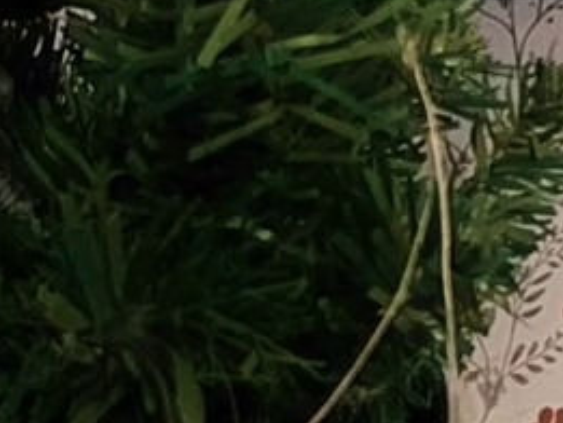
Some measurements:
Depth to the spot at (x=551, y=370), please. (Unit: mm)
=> The camera is separated from the spot at (x=551, y=370) by 259 mm.
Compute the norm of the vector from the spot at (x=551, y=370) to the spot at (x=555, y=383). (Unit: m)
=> The distance of the spot at (x=551, y=370) from the spot at (x=555, y=383) is about 0.006 m.
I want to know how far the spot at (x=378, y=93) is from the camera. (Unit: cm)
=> In this image, the depth of the spot at (x=378, y=93) is roughly 10.2 cm.
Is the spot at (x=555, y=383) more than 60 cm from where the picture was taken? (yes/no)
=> No
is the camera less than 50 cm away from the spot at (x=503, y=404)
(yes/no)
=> Yes
